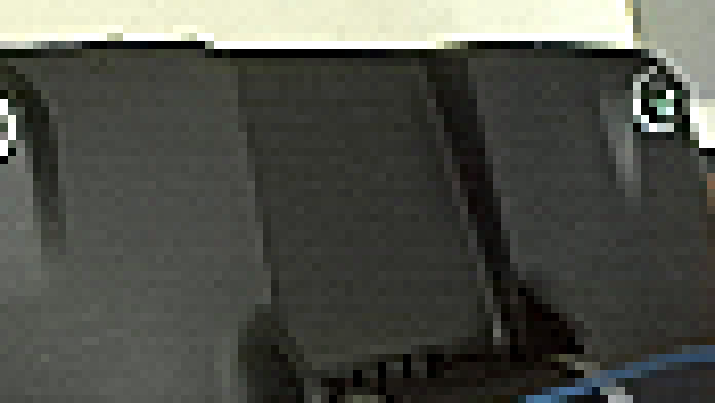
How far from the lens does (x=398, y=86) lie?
2.013 feet

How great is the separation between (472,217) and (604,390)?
188mm

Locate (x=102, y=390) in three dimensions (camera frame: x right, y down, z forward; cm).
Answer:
(-14.7, 10.9, 41.1)

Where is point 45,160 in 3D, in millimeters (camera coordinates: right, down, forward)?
(-186, -25, 431)

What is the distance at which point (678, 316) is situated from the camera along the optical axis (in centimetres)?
63.0

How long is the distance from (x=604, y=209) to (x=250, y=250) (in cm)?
30.1

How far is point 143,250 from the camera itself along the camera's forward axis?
0.44 meters

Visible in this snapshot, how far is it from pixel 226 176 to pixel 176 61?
0.08 metres

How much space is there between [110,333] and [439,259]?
0.836 feet

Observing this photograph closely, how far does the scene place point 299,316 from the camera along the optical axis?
500mm

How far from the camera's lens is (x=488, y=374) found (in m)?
0.45

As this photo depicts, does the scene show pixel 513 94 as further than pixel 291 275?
Yes

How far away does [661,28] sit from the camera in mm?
981

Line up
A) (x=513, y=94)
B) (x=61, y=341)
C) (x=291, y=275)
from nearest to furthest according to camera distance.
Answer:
1. (x=61, y=341)
2. (x=291, y=275)
3. (x=513, y=94)

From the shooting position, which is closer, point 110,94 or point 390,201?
point 110,94

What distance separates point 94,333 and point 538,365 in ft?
0.88

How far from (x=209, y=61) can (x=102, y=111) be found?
3.16 inches

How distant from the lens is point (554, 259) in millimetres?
580

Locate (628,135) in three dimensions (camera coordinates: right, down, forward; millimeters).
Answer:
(219, -53, 649)

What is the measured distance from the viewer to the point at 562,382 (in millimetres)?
442

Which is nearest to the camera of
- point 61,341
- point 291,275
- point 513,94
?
point 61,341

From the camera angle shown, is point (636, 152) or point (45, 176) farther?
point (636, 152)

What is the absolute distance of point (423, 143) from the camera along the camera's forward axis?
1.976 feet
